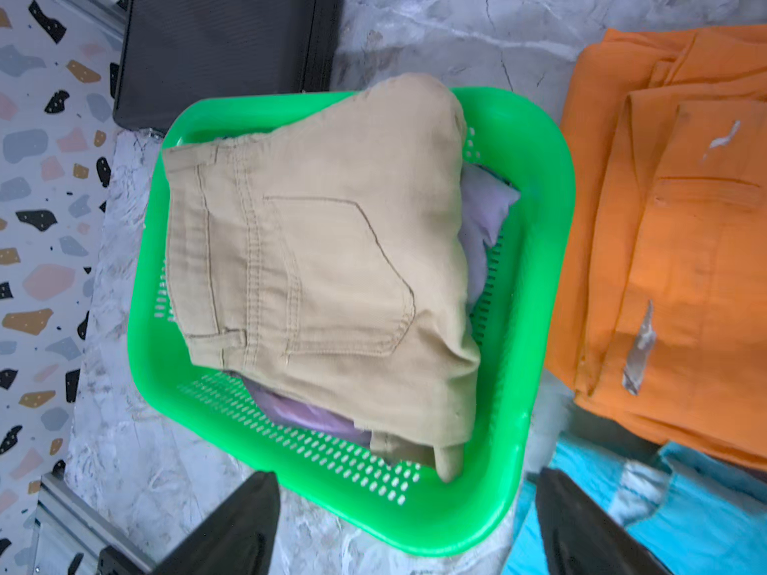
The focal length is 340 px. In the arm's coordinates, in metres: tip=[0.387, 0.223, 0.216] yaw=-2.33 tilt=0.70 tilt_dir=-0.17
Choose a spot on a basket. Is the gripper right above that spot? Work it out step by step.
Basket: at (431, 517)
Spot straight below the gripper: (492, 410)
Offset right in the image ≈ -0.036 m
Offset up in the image ≈ -0.061 m
Image right, in the arm's axes = (cos(yaw), sin(yaw)) = (cos(-2.33), sin(-2.33)) = (-0.688, -0.725)
Image up, in the arm's axes = (-sin(yaw), cos(yaw)) = (0.725, -0.688)
Move = offset right * image right + offset up * image up = -0.036 * (-0.688, -0.725) + (-0.061) * (0.725, -0.688) = (-0.019, 0.068) m
Goal = tip + move = (0.387, 0.223) + (-0.019, 0.068) = (0.368, 0.291) m
Distance to move = sqrt((-0.019)^2 + 0.068^2) = 0.071 m
Lined up (within 0.02 m)? 0.071 >= 0.02, so no
